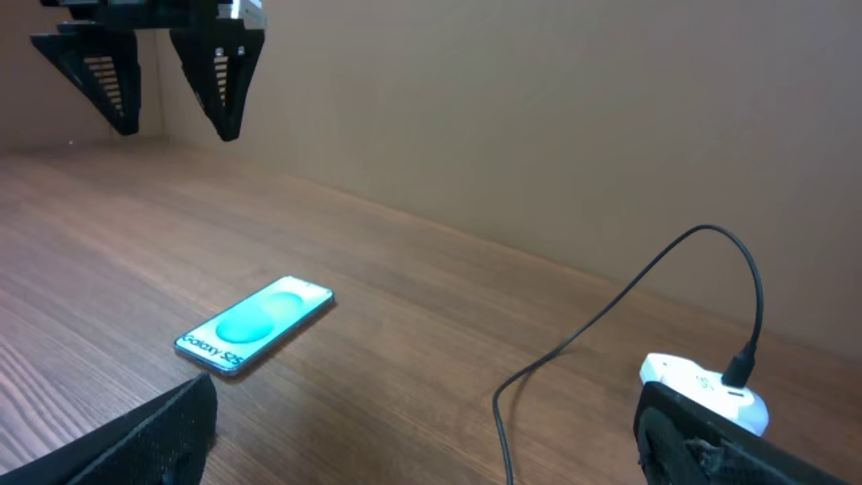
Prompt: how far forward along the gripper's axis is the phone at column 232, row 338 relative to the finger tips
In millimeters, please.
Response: 231 millimeters more.

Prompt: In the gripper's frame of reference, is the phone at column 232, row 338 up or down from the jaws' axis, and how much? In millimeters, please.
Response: Go 160 millimeters down.

